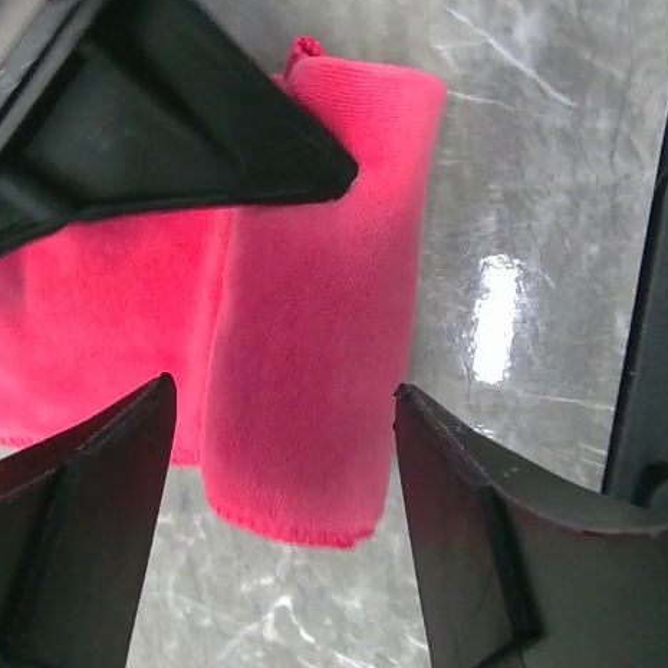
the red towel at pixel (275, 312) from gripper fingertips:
2.9cm
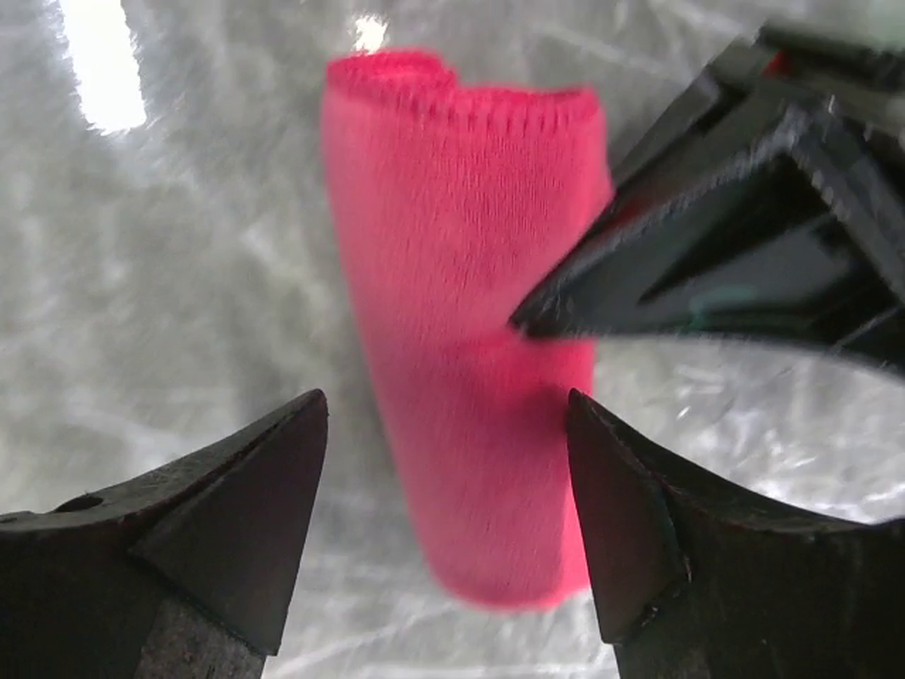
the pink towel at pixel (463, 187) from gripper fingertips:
5.7cm
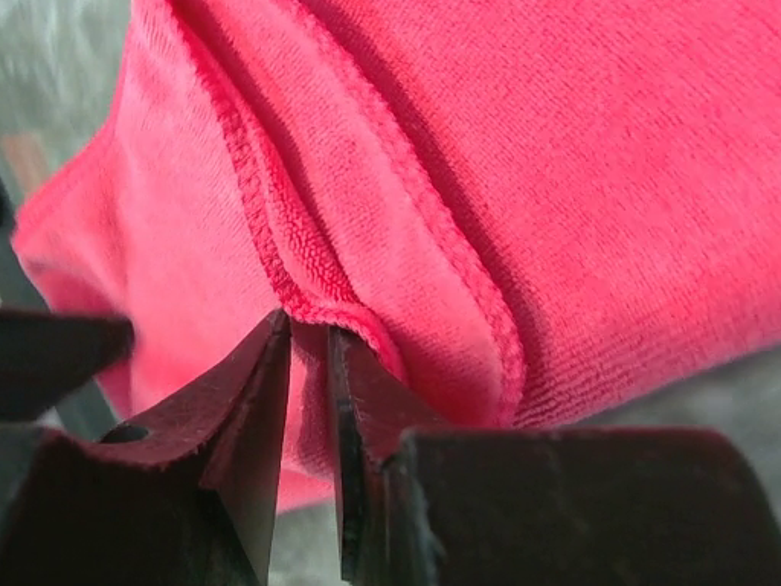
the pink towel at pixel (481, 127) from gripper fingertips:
6.9cm
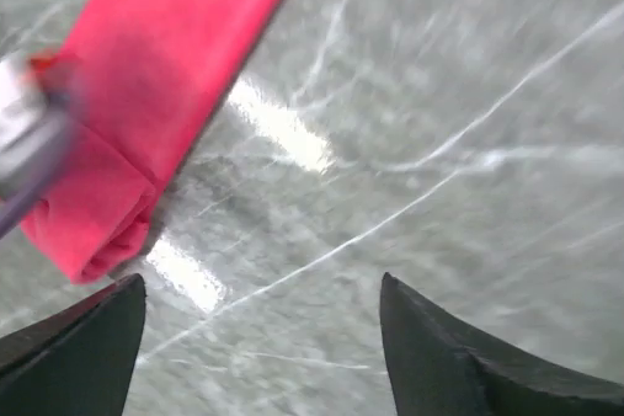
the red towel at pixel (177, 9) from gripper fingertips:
30.1cm
